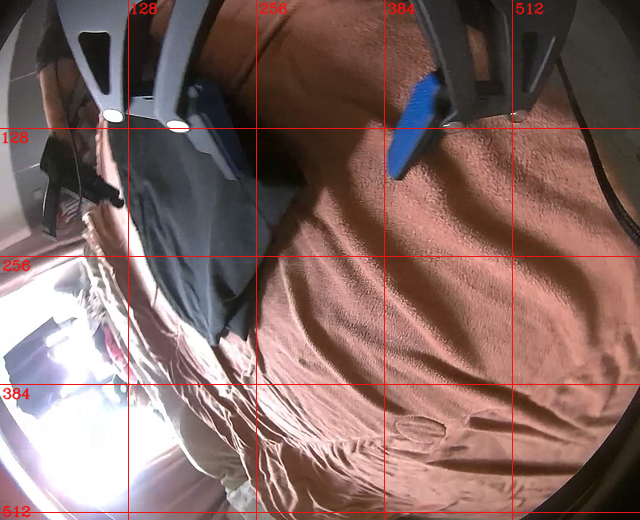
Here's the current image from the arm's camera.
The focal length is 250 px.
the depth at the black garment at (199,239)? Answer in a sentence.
The distance from the camera to the black garment at (199,239) comes out to 216 millimetres.
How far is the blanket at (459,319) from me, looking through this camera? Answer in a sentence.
Along the camera's viewing axis, the blanket at (459,319) is 125 millimetres out.
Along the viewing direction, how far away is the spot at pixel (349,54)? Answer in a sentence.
The spot at pixel (349,54) has a depth from the camera of 109 millimetres.
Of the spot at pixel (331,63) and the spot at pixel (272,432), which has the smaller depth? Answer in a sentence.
Of the spot at pixel (331,63) and the spot at pixel (272,432), nearest the camera position is the spot at pixel (331,63).
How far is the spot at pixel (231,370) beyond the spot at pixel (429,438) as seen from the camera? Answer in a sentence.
The spot at pixel (231,370) sits deeper in the scene than the spot at pixel (429,438), by 221 millimetres.
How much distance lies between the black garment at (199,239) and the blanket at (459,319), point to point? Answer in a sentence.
The Euclidean distance from the black garment at (199,239) to the blanket at (459,319) measures 224 millimetres.
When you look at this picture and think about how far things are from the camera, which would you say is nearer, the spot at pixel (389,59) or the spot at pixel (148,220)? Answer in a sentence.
In the depth comparison of the spot at pixel (389,59) and the spot at pixel (148,220), the closer one is the spot at pixel (389,59).
